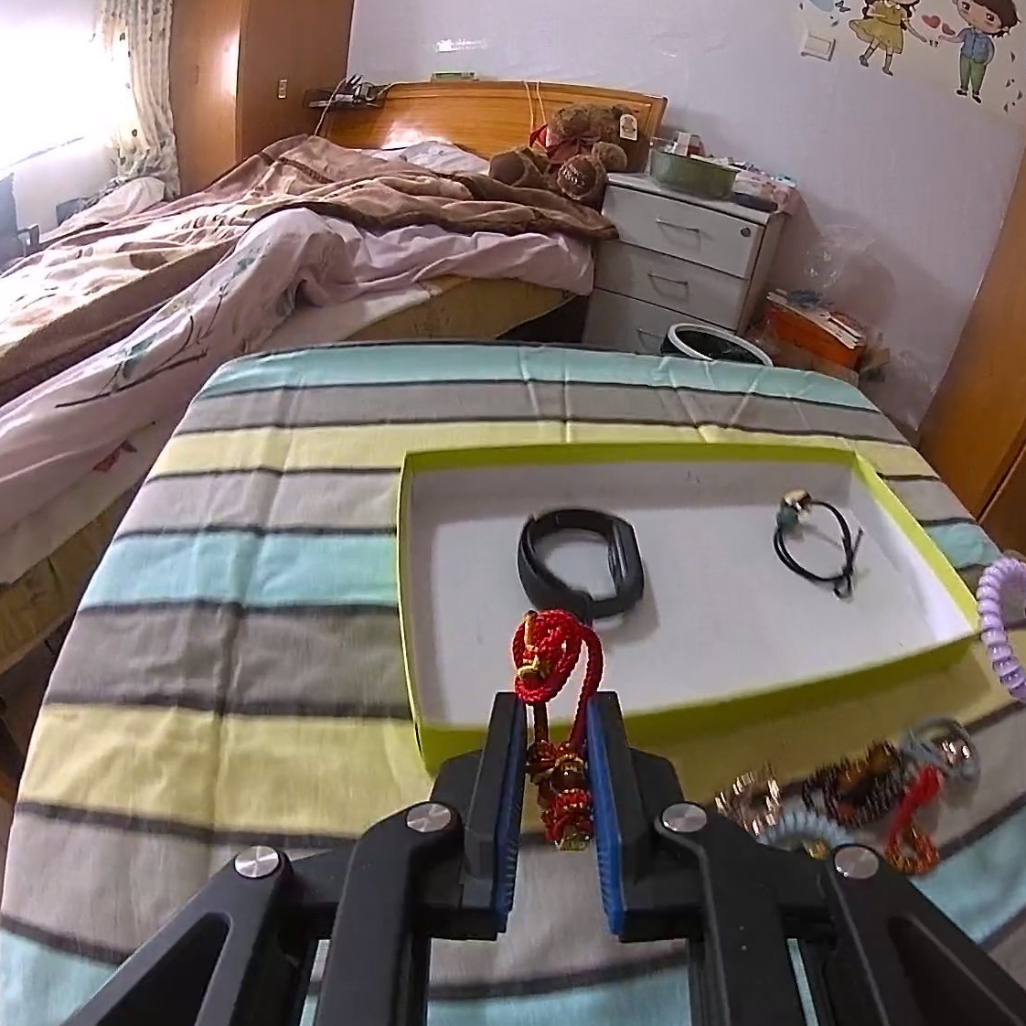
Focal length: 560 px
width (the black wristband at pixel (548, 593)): 5.3 cm
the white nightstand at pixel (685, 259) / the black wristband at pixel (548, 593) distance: 120.3 cm
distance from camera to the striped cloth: 18.4 cm
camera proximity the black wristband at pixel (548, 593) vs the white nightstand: The black wristband
